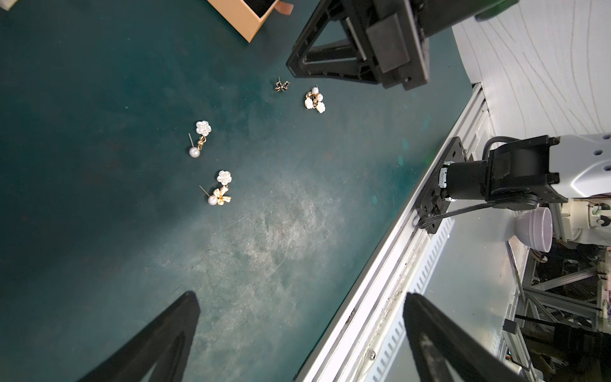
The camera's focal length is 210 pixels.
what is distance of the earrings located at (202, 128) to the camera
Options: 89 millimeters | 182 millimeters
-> 182 millimeters
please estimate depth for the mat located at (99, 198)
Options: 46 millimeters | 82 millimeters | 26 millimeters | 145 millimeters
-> 145 millimeters
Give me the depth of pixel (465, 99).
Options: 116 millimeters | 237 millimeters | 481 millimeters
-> 481 millimeters
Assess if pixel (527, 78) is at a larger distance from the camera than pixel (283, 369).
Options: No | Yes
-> Yes
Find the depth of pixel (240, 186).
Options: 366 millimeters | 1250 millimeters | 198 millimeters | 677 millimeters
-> 198 millimeters
